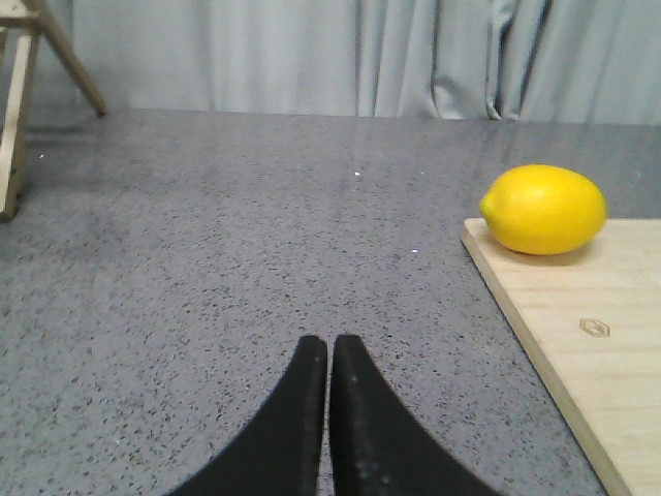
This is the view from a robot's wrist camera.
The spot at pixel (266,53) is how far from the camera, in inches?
26.9in
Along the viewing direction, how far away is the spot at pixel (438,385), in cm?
28.9cm
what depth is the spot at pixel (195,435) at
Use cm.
25.5cm
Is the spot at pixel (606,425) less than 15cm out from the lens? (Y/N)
N
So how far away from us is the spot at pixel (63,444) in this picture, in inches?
9.8in
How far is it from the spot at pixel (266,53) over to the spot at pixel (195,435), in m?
0.545m
